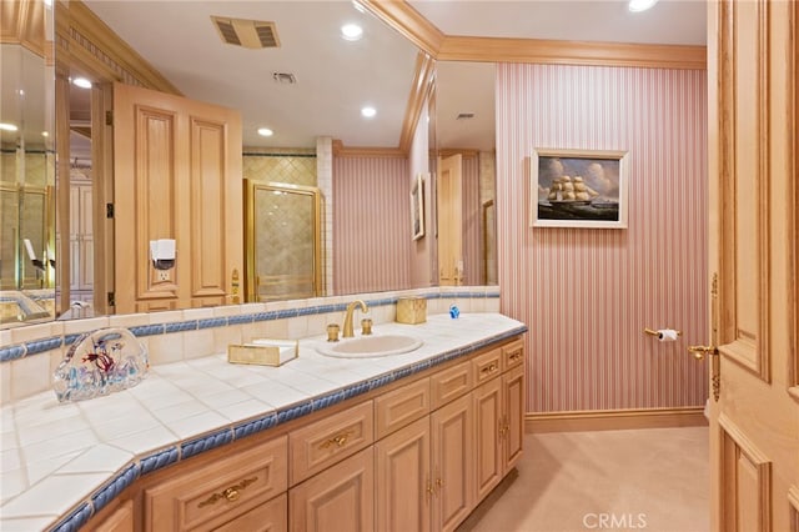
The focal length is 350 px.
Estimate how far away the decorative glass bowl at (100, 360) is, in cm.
101.3
